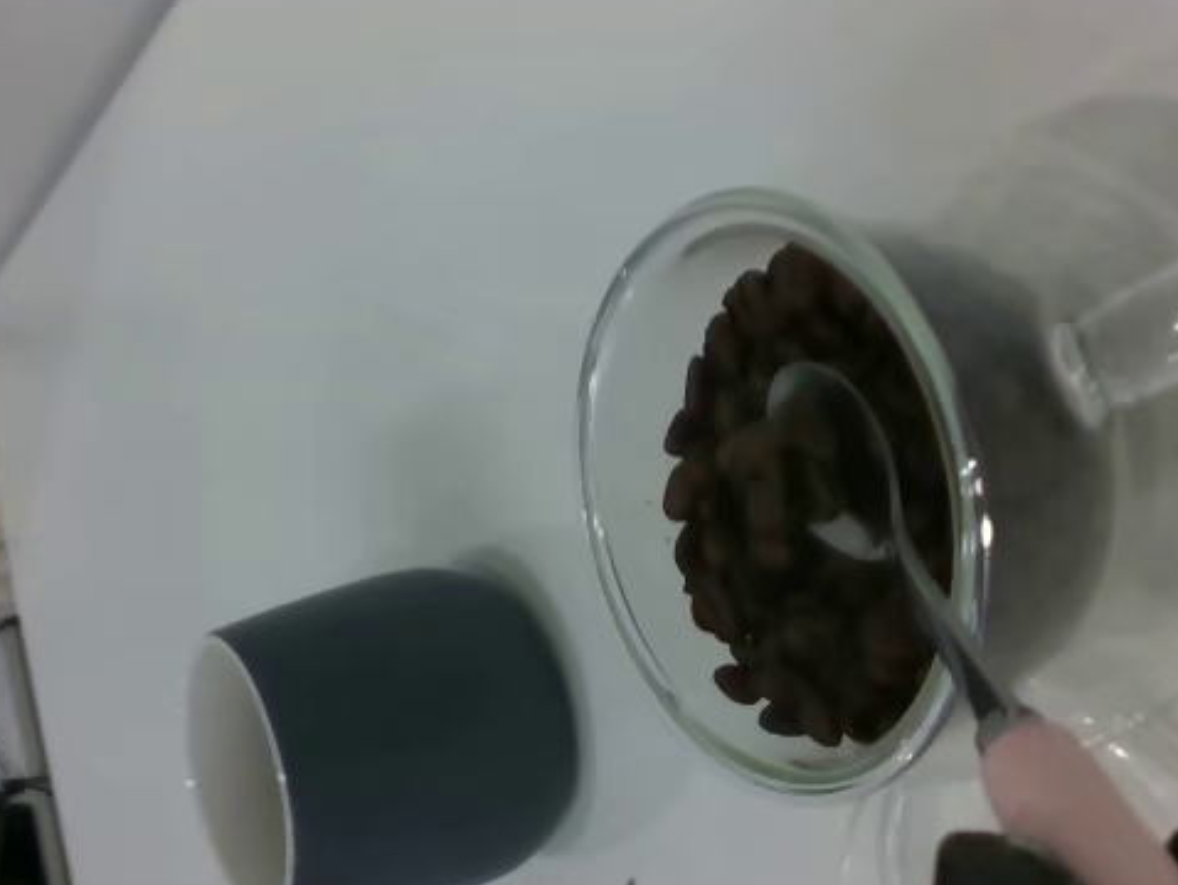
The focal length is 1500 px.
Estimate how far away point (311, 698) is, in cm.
37.1
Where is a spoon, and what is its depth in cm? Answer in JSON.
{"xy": [1056, 802], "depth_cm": 12.7}
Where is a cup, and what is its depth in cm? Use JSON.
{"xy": [383, 740], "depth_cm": 37.4}
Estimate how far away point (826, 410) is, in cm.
21.3
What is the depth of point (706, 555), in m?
0.238
